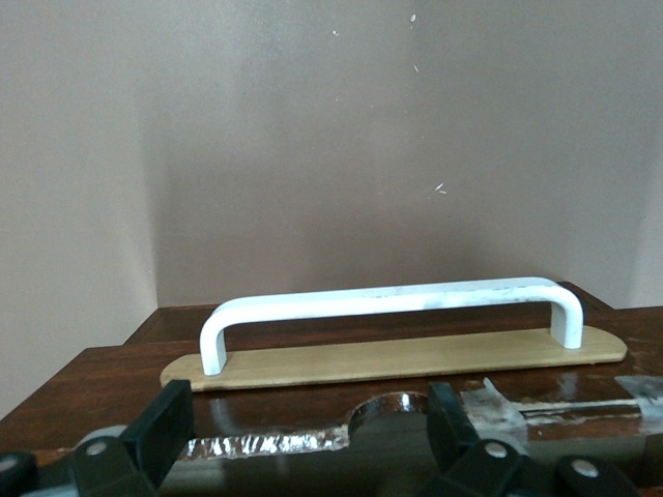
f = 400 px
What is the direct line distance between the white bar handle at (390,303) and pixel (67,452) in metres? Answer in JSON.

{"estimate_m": 0.135}

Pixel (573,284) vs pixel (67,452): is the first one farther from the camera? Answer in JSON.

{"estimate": true}

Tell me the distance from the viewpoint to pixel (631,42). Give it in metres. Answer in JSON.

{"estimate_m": 0.284}

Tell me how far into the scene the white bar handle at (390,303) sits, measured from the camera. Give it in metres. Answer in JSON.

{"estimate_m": 0.169}

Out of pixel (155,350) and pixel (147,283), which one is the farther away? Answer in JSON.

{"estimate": "pixel (147,283)"}

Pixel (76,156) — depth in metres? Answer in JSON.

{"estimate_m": 0.299}

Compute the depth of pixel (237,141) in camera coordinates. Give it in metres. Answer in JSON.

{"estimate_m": 0.299}

